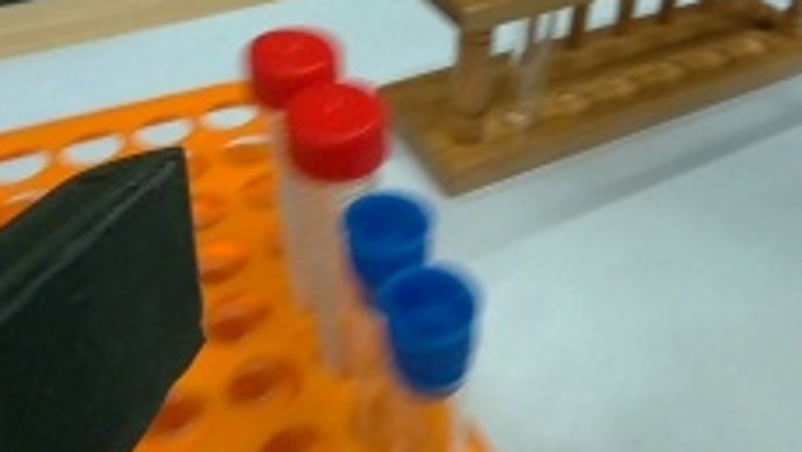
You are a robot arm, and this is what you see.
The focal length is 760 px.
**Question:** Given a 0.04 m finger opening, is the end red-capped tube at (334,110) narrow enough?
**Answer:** yes

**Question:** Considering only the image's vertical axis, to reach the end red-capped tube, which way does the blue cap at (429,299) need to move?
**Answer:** up

